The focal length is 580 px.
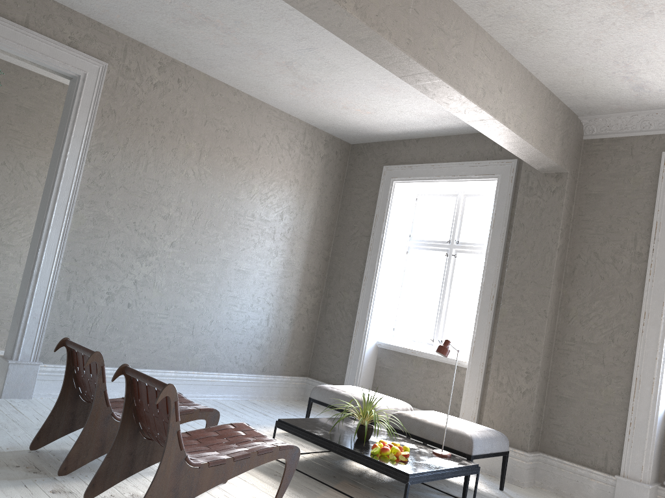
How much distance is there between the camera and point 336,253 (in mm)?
7229

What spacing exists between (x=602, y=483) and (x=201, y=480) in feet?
10.8

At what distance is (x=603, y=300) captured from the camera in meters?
4.92

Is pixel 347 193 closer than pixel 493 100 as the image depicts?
No

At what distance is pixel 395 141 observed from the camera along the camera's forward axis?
22.7 feet

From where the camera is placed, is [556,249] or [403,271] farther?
[403,271]

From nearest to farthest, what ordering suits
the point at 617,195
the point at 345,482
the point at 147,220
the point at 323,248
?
the point at 345,482 → the point at 617,195 → the point at 147,220 → the point at 323,248

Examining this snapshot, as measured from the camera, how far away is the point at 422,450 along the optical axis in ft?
13.9

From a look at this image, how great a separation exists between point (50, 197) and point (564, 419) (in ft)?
15.7

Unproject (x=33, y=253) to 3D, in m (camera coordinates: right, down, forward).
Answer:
(-2.73, 0.04, 4.84)

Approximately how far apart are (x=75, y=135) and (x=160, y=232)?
116 cm

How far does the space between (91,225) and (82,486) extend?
8.59ft

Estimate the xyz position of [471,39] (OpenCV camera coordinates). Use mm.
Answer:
(778, -1428, 3909)

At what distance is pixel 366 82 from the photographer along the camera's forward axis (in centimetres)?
532

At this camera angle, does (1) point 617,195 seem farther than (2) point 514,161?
No

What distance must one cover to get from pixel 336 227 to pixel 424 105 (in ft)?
7.31

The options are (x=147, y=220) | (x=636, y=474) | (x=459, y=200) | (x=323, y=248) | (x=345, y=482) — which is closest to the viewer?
(x=345, y=482)

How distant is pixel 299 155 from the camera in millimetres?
6818

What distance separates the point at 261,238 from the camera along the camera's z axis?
6495 mm

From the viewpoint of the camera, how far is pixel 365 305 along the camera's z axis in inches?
264

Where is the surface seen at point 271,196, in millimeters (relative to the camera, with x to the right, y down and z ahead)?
(-983, -603, 6555)

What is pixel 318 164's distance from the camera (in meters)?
7.05

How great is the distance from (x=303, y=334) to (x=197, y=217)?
2.05 meters
